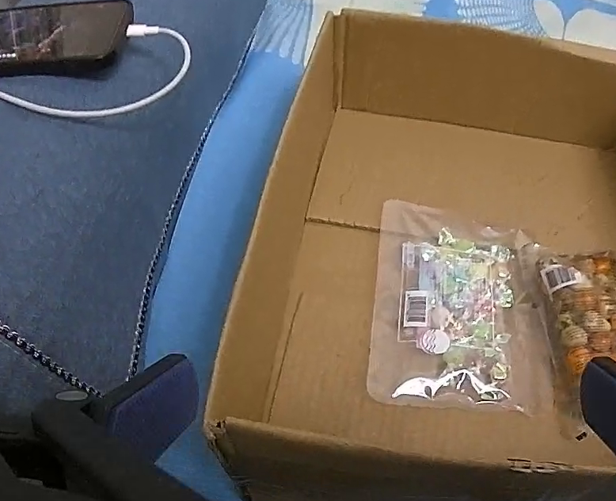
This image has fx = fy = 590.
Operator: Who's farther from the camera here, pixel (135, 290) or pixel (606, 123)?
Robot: pixel (606, 123)
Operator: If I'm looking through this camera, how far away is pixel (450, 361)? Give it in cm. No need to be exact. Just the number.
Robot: 35
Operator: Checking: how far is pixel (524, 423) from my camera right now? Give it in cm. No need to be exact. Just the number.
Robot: 33
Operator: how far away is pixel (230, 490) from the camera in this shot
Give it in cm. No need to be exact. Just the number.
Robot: 35
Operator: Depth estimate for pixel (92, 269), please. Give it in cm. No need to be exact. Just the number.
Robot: 33
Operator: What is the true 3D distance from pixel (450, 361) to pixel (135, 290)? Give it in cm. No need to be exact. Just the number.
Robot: 21
